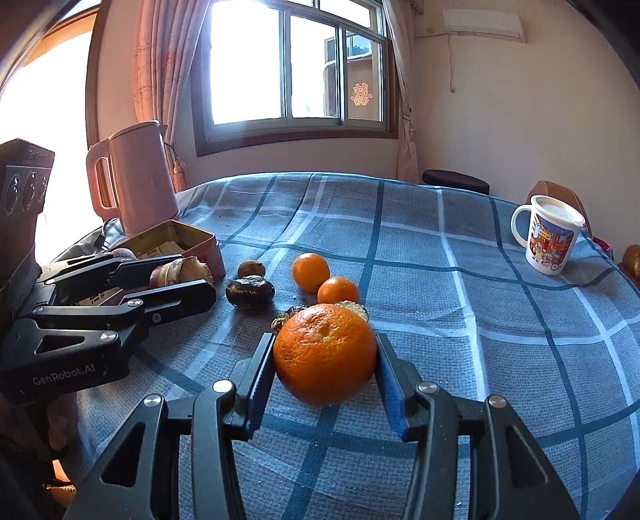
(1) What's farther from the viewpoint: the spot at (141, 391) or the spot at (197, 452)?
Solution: spot at (141, 391)
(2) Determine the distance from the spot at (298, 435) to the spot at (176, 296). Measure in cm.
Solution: 10.4
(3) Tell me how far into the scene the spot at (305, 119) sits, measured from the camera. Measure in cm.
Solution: 138.2
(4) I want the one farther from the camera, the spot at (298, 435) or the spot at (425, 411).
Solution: spot at (298, 435)
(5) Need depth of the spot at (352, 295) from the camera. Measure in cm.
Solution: 19.4
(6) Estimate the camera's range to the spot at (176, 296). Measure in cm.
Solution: 10.9
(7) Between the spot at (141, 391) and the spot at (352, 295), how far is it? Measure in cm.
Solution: 18.9
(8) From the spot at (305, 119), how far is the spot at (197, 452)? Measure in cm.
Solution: 171.6
